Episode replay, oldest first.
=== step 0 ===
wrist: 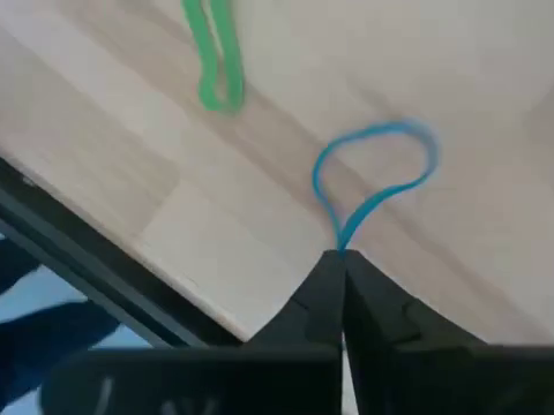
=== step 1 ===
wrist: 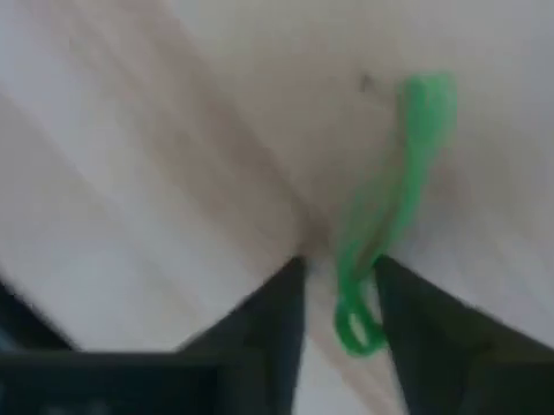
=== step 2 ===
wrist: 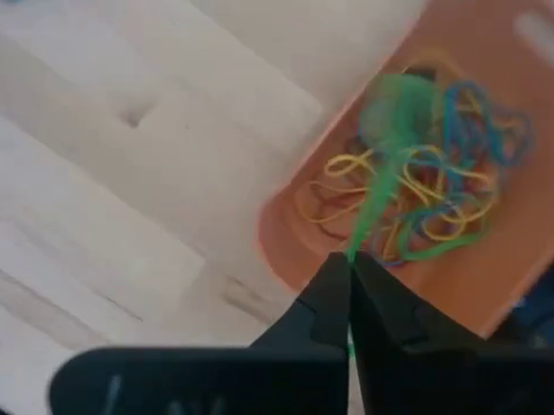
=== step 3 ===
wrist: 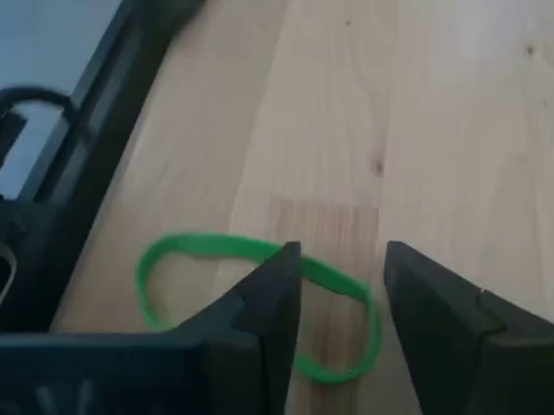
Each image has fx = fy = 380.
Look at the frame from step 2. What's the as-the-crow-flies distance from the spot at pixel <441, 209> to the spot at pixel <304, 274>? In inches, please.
3.9 in

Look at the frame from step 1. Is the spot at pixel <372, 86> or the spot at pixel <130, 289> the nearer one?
the spot at pixel <372, 86>

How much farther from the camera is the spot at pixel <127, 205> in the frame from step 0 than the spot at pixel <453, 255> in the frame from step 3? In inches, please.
2.5 in

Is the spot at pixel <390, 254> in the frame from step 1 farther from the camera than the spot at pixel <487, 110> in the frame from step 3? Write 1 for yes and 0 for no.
0

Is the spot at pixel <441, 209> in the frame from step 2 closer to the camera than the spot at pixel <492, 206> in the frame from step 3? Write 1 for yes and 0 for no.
0

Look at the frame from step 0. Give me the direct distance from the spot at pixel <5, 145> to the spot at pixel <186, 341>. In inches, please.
4.7 in

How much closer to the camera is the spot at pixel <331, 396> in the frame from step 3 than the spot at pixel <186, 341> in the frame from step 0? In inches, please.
3.1 in

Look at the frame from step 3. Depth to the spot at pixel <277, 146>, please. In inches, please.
5.2 in

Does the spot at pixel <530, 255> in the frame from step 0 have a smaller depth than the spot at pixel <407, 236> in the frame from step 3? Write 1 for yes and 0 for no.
0

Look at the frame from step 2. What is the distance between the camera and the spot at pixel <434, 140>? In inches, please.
9.5 in

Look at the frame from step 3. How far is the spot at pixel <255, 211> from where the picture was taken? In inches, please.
4.9 in

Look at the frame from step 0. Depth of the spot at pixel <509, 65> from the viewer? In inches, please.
5.0 in

